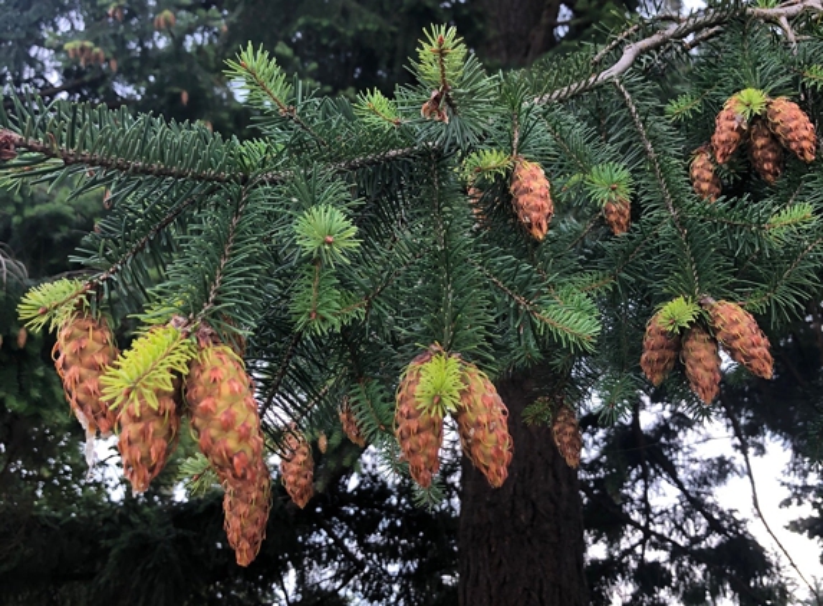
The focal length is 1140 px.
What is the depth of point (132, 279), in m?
0.65
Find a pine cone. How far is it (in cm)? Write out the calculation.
Position in the image: (417, 427)
Edges: (410, 364), (424, 487)
Apparent size = √((424 − 410)² + (487 − 364)²) = 124 px
Real size ≈ 6.4 cm
Distance = focal length × real size ÷ apparent size = 1140 × 6.4 ÷ 124 = 58.8 cm
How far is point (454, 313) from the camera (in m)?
0.66
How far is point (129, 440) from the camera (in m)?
0.53
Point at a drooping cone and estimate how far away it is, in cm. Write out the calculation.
Position in the image: (224, 412)
Edges: (208, 346), (240, 480)
Apparent size = √((240 − 208)² + (480 − 346)²) = 138 px
Real size ≈ 6.6 cm
Distance = focal length × real size ÷ apparent size = 1140 × 6.6 ÷ 138 = 54.5 cm
